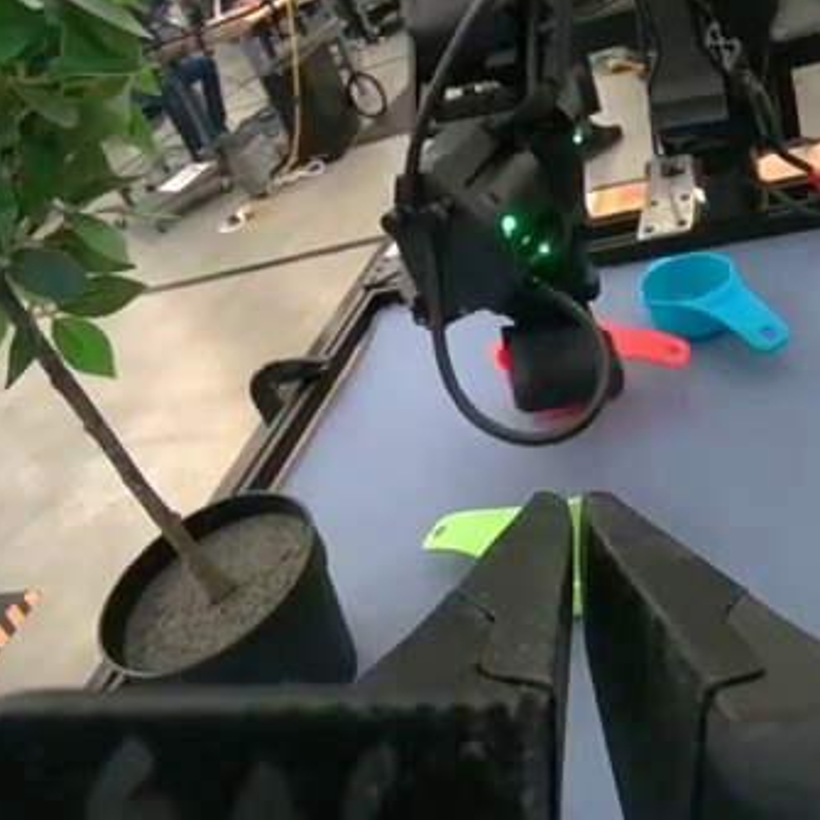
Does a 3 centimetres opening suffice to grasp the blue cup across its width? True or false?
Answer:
False.
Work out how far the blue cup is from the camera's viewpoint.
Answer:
About 58.9 centimetres.
